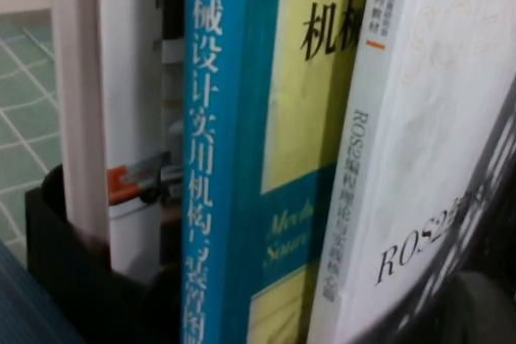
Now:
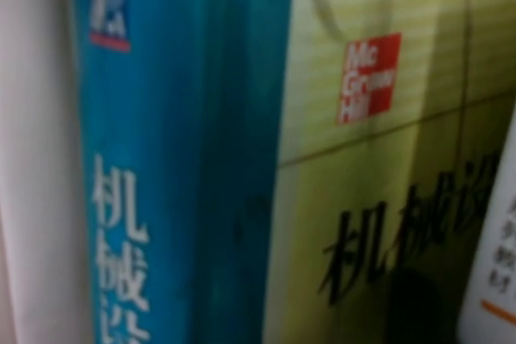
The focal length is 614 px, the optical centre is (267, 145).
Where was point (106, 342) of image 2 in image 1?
[195, 61]
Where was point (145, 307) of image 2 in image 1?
[220, 33]
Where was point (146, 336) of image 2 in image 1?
[219, 50]
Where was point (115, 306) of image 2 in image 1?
[203, 36]
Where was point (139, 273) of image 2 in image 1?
[218, 13]
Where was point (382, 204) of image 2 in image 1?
[334, 5]
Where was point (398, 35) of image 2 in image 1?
out of view
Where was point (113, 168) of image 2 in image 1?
out of view
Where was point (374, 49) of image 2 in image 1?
out of view
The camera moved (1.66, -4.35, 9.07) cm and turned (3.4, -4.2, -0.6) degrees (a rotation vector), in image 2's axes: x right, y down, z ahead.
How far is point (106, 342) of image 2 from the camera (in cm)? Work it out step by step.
Same point in image 1: (195, 61)
Lens distortion: small
Without the rotation = (195, 61) rotated by (-3.4, 4.2, 0.6) degrees = (241, 98)
Parallax in y = 98 − 342 = -244 px
Pixels from centre = 98 − 145 = -47 px
Depth = (focal length × move down − pixels from centre × move ahead) ÷ parallax = (614 × (-4.35) − (-47) × 9.07) ÷ (-244) = (-2670.9 − (-426.29)) ÷ (-244) = -2244.61 ÷ (-244) = 9.2 cm
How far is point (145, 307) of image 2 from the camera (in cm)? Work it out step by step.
Same point in image 1: (220, 33)
Lens distortion: small
Without the rotation = (220, 33) rotated by (-3.4, 4.2, 0.6) degrees = (266, 70)
Parallax in y = 70 − 307 = -237 px
Pixels from centre = 70 − 145 = -75 px
Depth = (focal length × move down − pixels from centre × move ahead) ÷ parallax = (614 × (-4.35) − (-75) × 9.07) ÷ (-237) = (-2670.9 − (-680.25)) ÷ (-237) = -1990.65 ÷ (-237) = 8.4 cm
